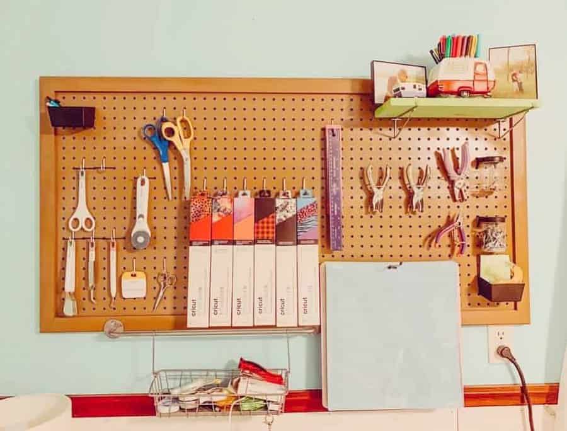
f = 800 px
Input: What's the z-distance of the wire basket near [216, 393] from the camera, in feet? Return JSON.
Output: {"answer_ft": 6.2}
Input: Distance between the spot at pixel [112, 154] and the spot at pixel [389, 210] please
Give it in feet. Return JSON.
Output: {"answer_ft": 2.3}
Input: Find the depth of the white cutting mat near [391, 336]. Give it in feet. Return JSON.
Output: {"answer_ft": 6.5}
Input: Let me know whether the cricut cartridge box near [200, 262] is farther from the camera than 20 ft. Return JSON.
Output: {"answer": false}
